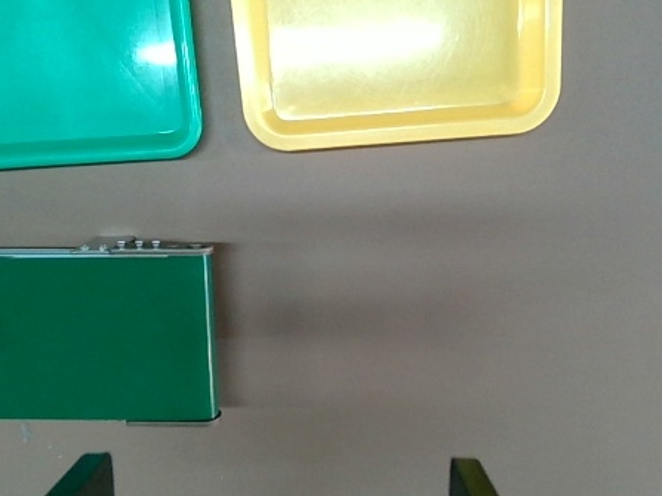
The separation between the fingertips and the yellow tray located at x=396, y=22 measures 42.3 cm.
